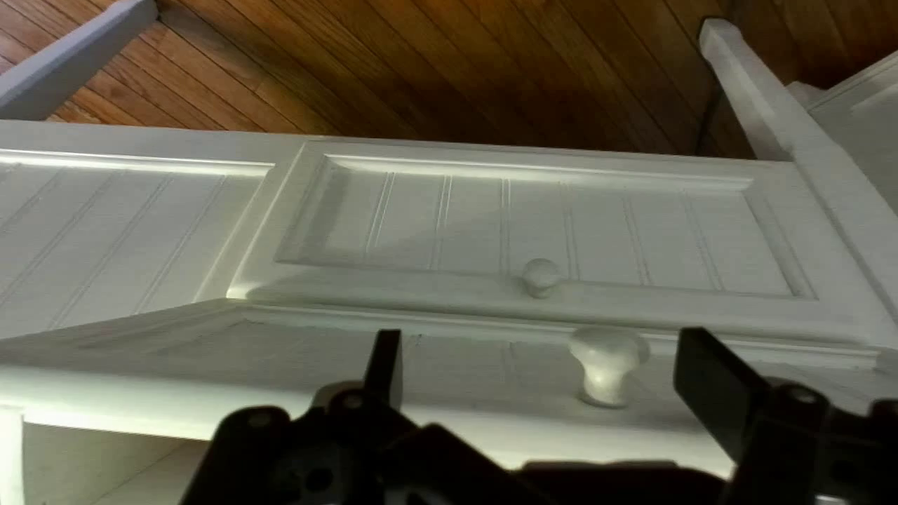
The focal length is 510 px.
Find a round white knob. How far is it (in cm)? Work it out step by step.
Position in the image: (541, 271)
Endpoints: (528, 292), (551, 261)
Apparent size = √((551 - 528)² + (292 - 261)²) = 39 px
Physical size ≈ 2.7 cm
Depth = focal length · physical size / apparent size = 510 · 2.7 / 39 = 35.3 cm
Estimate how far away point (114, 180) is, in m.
0.494
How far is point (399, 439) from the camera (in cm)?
9.4
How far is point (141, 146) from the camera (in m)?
0.509
